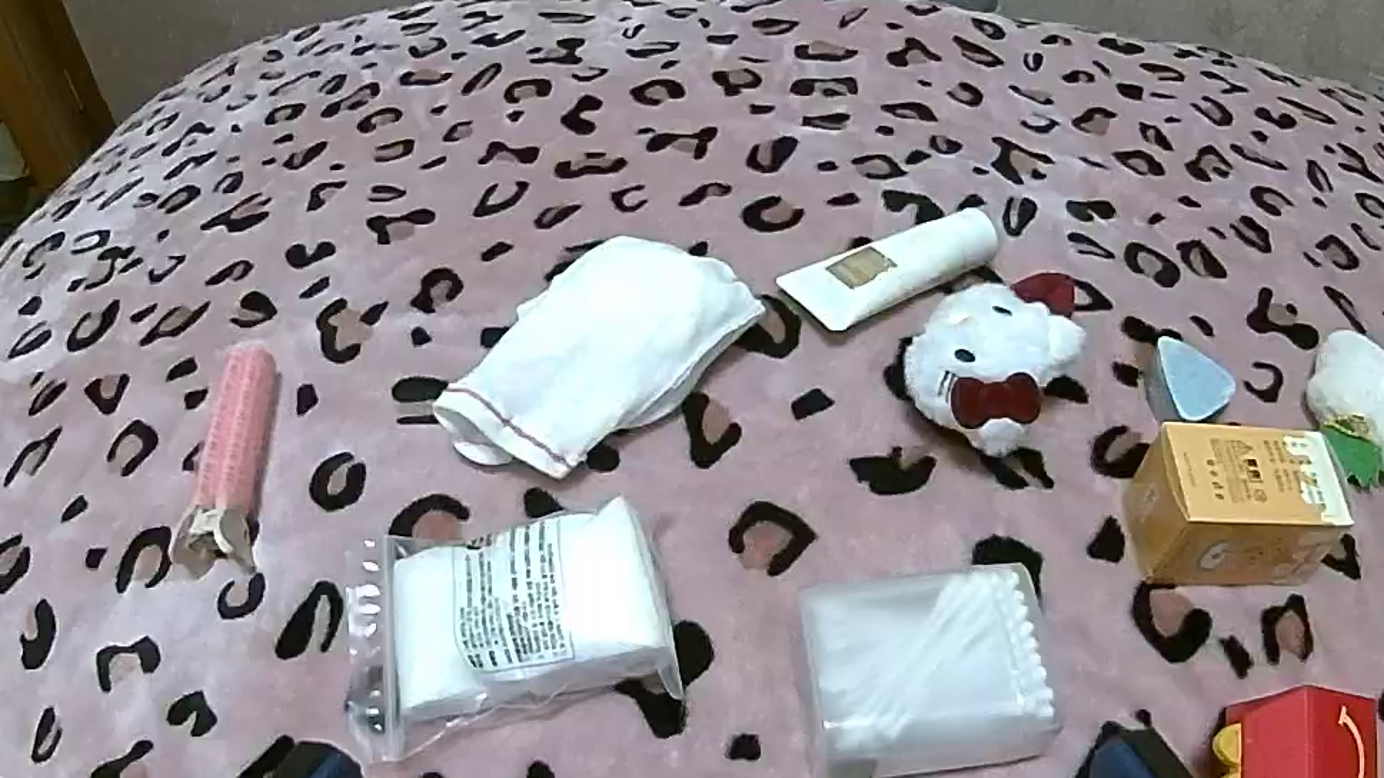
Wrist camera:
If you subtract the horizontal image position of the pink roll from that of the bagged white pack, measured from the left edge, is the result positive?
Answer:
yes
Coming at the Hello Kitty plush from the same side as the pink roll: is that the right or left in the camera image?
Answer:
left
In a mirror-image copy of the picture, is the Hello Kitty plush farther right than the bagged white pack?
Answer:
no
